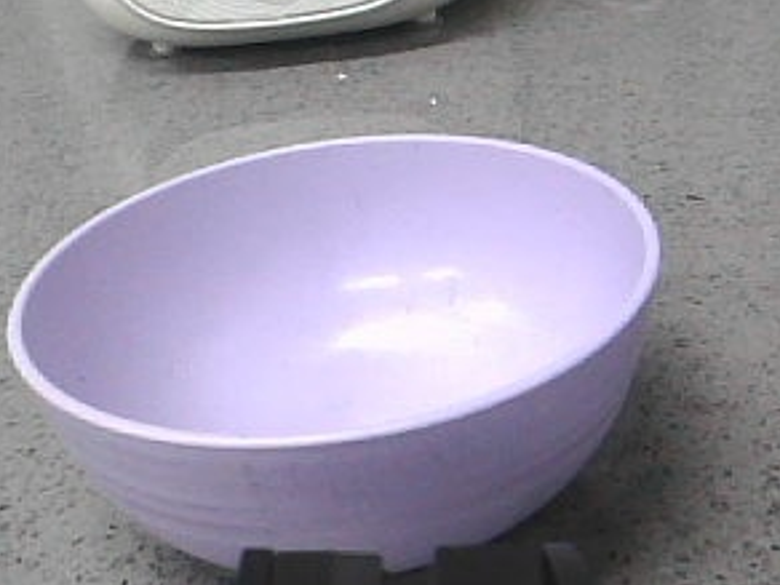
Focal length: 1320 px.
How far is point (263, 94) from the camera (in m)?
0.55
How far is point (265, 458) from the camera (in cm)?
21.8
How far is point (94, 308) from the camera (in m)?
0.29
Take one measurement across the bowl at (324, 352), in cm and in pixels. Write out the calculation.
True span ~ 11.9 cm
Edges: (12, 352), (639, 352)
Span in the image = 639 - 12 = 627 px
